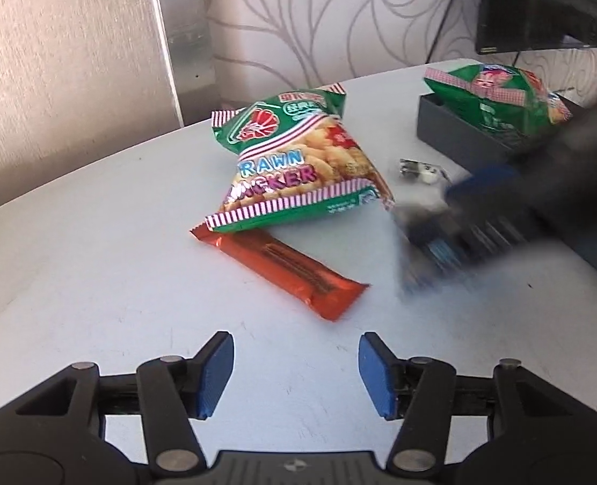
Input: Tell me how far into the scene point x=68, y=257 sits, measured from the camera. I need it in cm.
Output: about 27.0 cm
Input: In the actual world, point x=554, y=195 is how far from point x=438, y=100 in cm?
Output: about 26.0 cm
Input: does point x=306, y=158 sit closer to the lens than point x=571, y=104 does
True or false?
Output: true
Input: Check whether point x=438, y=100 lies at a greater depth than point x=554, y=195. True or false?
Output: true
